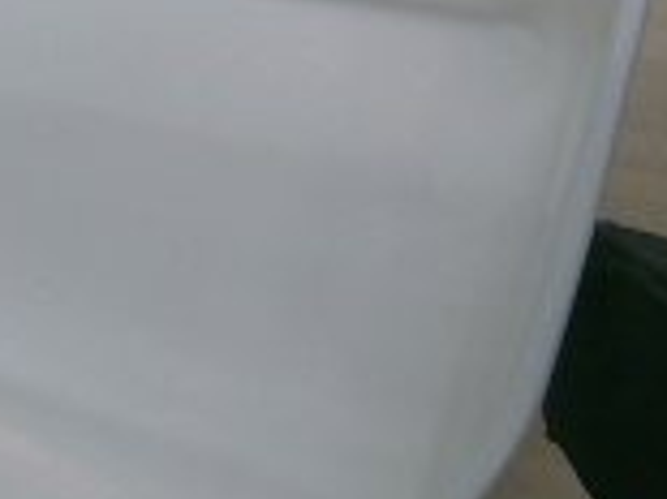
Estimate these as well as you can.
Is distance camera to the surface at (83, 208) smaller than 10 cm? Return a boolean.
False
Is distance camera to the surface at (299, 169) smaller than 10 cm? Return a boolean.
False
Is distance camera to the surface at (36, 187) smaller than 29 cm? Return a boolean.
True
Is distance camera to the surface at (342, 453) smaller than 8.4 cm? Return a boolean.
False
